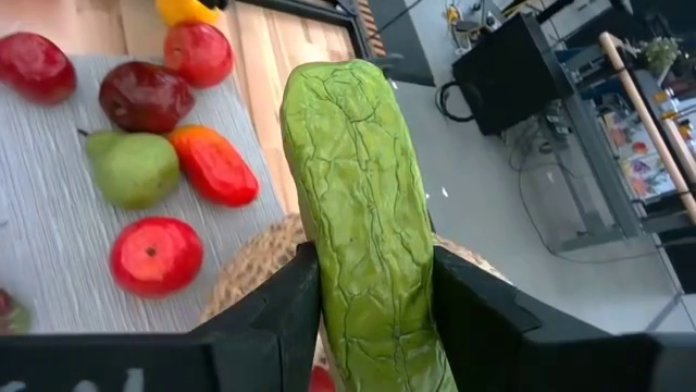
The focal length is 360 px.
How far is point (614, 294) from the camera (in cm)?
292.6
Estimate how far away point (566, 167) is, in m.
2.66
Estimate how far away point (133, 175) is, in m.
0.33
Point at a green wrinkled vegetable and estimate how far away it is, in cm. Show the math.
Location: (364, 207)
Edges: (311, 240), (430, 217)
Size in the image = sqrt((430 - 311)^2 + (240 - 217)^2) = 121 px
Actual size ≈ 3.3 cm
Distance = focal length * actual size / size in the image = 360 * 3.3 / 121 = 9.8 cm
